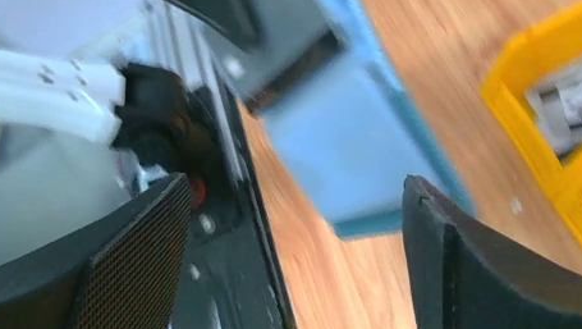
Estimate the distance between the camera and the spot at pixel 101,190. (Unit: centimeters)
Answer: approximately 70.9 cm
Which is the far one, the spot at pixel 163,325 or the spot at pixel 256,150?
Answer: the spot at pixel 256,150
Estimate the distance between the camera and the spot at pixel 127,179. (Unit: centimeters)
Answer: approximately 69.3 cm
